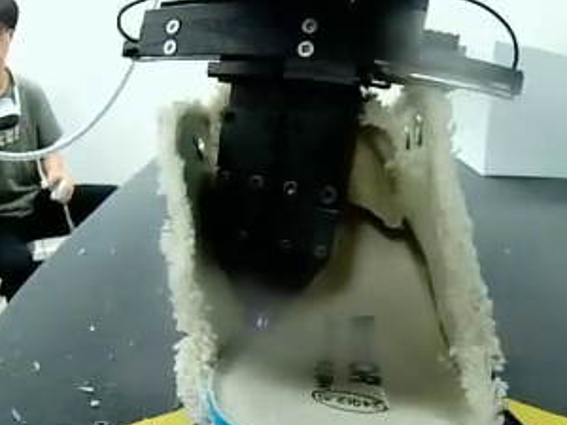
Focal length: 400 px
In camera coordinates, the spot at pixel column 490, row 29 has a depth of 134.7 centimetres.
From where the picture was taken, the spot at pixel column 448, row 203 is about 9.8 centimetres away.
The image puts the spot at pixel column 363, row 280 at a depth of 12.0 centimetres.
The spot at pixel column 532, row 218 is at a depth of 26.6 centimetres.
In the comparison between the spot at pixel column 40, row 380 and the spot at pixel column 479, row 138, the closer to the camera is the spot at pixel column 40, row 380.
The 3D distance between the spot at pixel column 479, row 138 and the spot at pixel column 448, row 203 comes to 32.8 centimetres.
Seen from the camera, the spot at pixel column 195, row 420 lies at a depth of 8.7 centimetres.
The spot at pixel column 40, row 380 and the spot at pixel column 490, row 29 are 172.6 centimetres apart.
